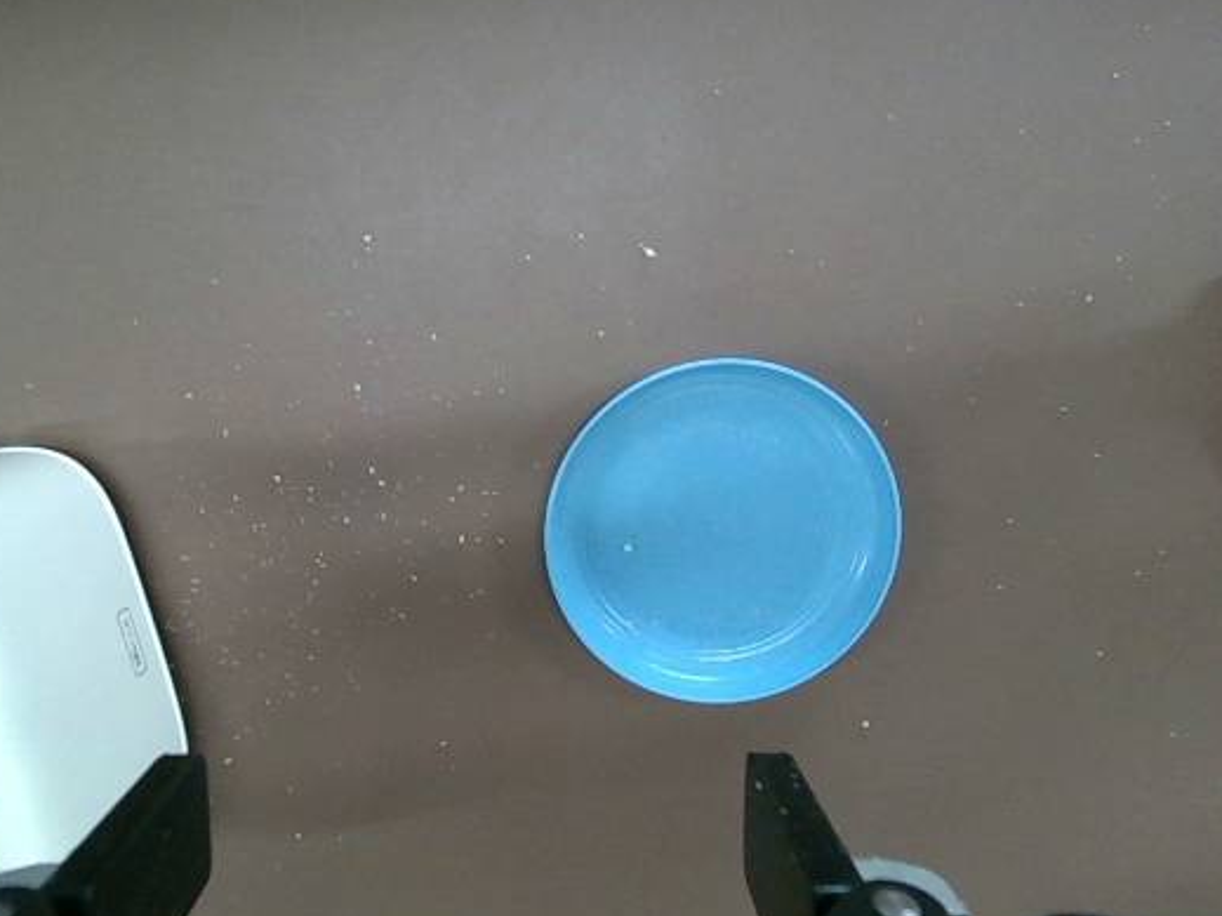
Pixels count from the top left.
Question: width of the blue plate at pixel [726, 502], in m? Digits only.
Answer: 0.198

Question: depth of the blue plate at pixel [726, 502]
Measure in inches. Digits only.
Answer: 20.5

